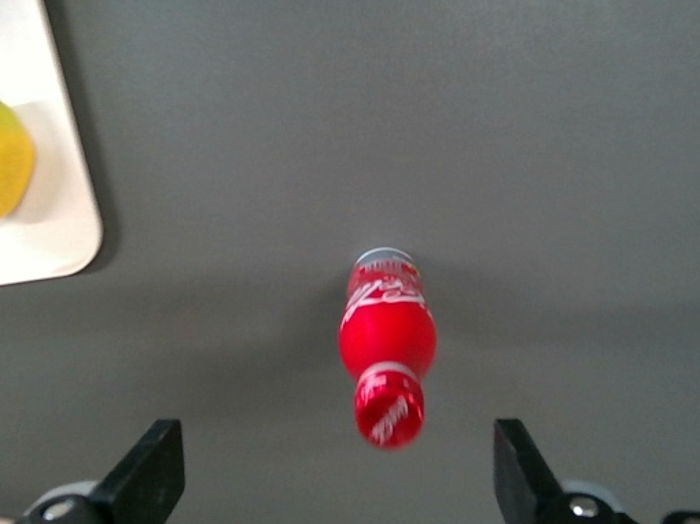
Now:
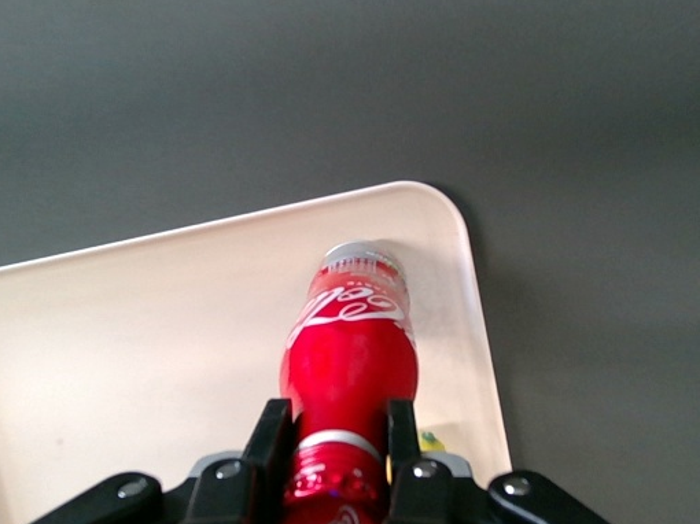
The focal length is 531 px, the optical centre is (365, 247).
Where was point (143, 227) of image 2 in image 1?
out of view
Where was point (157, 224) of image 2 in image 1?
out of view
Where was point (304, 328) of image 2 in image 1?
moved
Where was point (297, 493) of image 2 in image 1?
moved
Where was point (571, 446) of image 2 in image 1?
[111, 115]
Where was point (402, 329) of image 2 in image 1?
moved
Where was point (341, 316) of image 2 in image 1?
moved
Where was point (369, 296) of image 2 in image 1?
moved
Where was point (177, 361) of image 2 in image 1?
out of view
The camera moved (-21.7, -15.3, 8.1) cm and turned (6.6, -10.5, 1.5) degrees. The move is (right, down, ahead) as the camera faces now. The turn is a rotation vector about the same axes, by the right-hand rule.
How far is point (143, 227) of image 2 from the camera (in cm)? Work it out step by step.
Same point in image 1: out of view, so can't triangulate
Depth: about 33.0 cm
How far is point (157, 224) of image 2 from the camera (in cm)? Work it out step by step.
Same point in image 1: out of view, so can't triangulate
Depth: about 32.8 cm
